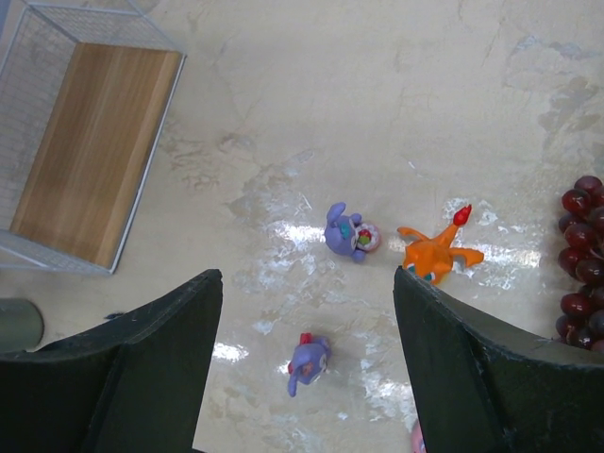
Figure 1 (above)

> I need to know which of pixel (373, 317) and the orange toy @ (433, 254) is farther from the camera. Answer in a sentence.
When pixel (373, 317) and the orange toy @ (433, 254) are compared by camera distance, the farther is pixel (373, 317).
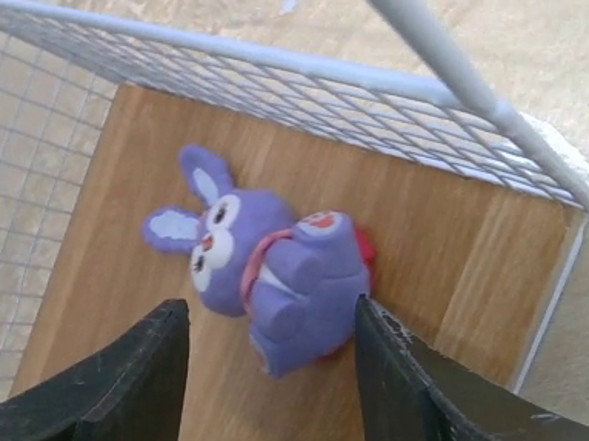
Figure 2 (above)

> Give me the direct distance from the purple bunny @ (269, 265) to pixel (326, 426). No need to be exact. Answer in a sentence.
The straight-line distance between the purple bunny @ (269, 265) and pixel (326, 426) is 2in.
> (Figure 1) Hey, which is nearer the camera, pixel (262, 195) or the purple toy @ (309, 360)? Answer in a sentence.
In the depth comparison of pixel (262, 195) and the purple toy @ (309, 360), the closer one is the purple toy @ (309, 360).
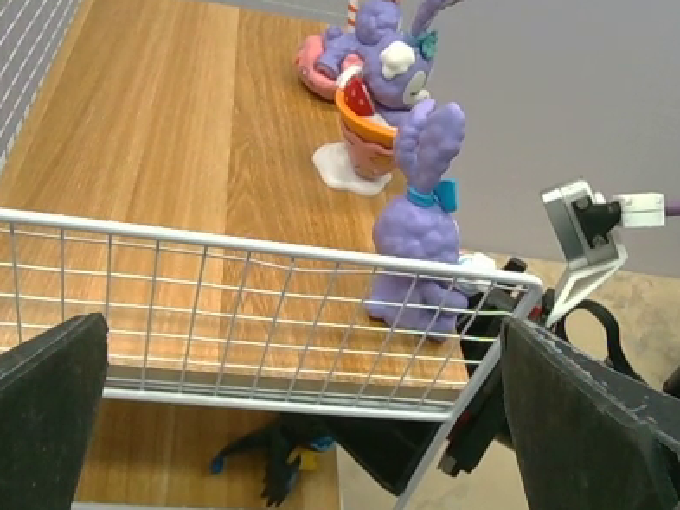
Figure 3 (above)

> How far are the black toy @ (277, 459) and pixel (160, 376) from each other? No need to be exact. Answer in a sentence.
The distance from the black toy @ (277, 459) to pixel (160, 376) is 6in.
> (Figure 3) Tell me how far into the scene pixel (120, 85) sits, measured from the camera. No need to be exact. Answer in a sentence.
The depth of pixel (120, 85) is 14in.
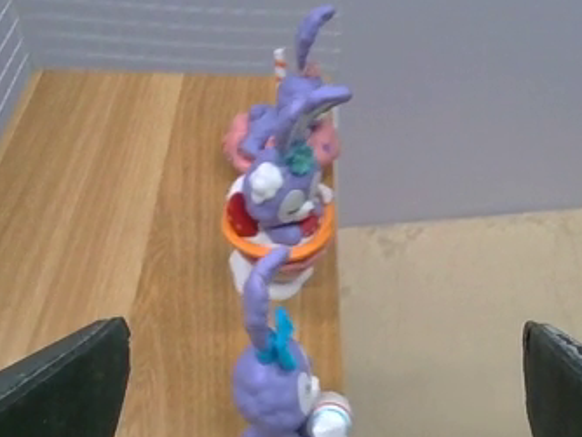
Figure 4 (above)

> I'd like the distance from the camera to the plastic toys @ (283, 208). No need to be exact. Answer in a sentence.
The image puts the plastic toys @ (283, 208) at a depth of 11in.
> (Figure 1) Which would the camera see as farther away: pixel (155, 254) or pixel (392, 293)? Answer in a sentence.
Of pixel (155, 254) and pixel (392, 293), the camera is farther from pixel (155, 254).
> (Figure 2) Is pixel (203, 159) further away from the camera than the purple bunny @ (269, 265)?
yes
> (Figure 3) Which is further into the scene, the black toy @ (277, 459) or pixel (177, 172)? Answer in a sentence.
Between the black toy @ (277, 459) and pixel (177, 172), the one lying at greater depth is the black toy @ (277, 459).
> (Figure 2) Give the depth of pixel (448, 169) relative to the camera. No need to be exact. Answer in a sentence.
The range from the camera to pixel (448, 169) is 6in.
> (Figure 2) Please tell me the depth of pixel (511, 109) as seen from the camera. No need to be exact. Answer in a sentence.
The distance between the lens and pixel (511, 109) is 3in.
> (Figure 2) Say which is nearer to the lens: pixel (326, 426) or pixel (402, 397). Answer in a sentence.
Measured from the camera, the closer of pixel (326, 426) and pixel (402, 397) is pixel (402, 397).
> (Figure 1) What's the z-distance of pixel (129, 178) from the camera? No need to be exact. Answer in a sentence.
Pixel (129, 178) is at a depth of 18in.
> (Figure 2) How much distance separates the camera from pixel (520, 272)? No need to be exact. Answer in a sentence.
Pixel (520, 272) lies at roughly 6in from the camera.
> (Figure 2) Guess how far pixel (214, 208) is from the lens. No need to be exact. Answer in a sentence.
The estimated depth of pixel (214, 208) from the camera is 7in.
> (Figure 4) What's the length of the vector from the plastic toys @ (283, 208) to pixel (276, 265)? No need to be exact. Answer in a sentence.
A string stretched from the plastic toys @ (283, 208) to pixel (276, 265) would measure 2in.
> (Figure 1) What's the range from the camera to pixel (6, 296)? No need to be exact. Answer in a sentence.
The camera's distance to pixel (6, 296) comes out to 20in.
